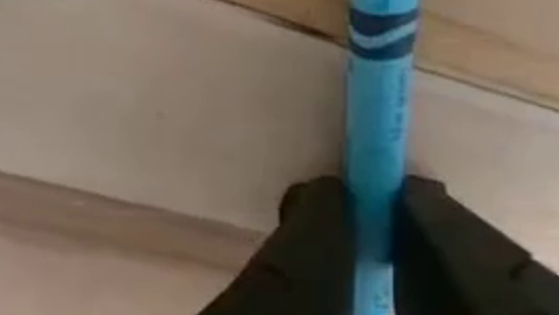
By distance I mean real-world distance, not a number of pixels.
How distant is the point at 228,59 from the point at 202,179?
0.056ft

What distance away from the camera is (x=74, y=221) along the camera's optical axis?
93 millimetres

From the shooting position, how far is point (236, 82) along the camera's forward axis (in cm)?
8.3

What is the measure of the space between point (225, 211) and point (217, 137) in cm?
1.2

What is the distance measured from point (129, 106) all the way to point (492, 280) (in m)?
0.046

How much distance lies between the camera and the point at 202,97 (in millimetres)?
84

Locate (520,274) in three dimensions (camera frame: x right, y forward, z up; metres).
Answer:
(0.025, 0.071, -0.012)

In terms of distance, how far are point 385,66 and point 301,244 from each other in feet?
0.076

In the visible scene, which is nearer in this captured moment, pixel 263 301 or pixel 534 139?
pixel 263 301

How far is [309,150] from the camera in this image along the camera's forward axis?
87 millimetres

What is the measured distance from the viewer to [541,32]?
83 millimetres

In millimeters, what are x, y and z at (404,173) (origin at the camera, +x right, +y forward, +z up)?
(17, 93, -2)

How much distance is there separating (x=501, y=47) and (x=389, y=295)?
0.038 meters

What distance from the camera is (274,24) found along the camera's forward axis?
80 millimetres

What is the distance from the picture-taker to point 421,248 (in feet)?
0.268

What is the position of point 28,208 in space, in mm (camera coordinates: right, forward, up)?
(-32, 91, -6)

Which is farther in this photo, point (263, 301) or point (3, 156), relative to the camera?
point (3, 156)

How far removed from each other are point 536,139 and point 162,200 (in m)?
0.051

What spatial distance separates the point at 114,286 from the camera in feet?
0.326

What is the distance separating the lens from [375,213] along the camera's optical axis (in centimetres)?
9.3

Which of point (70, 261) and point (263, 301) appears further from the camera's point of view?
point (70, 261)
